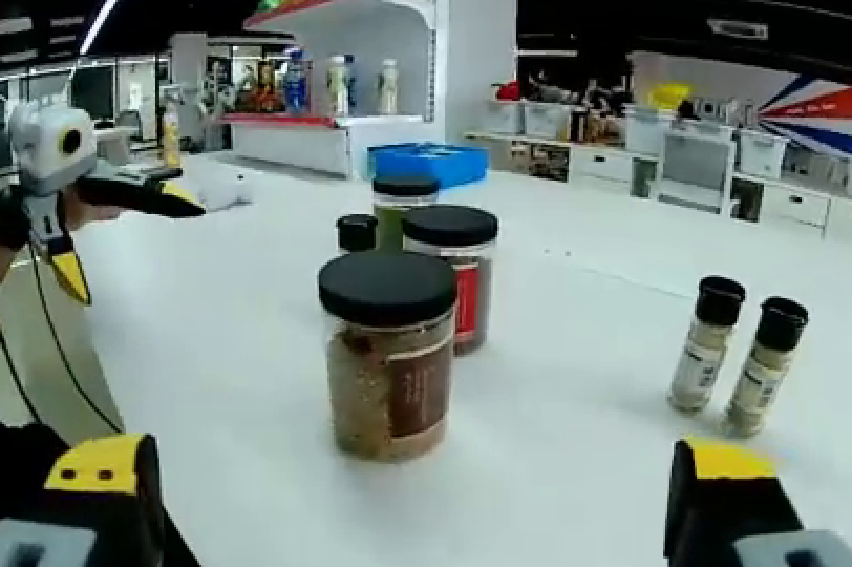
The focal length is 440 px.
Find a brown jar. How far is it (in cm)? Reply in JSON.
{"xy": [389, 353], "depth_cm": 24.1}
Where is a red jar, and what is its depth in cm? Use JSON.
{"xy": [471, 301], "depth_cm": 37.6}
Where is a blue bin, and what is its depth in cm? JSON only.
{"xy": [427, 162], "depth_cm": 105.0}
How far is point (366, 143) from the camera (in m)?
1.19
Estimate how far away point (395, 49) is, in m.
1.36
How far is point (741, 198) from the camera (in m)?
1.94
